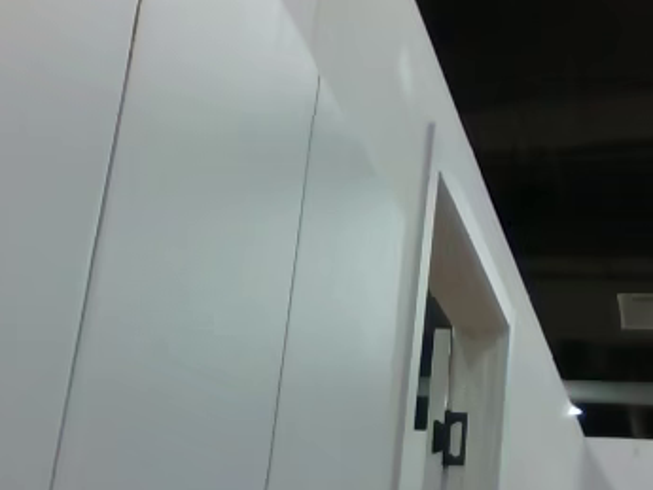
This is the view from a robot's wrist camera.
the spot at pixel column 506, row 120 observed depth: 490.9 centimetres
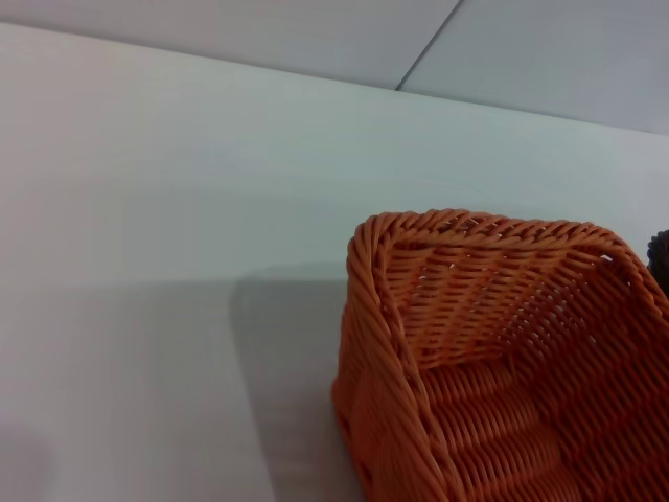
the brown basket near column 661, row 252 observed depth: 38.2 centimetres
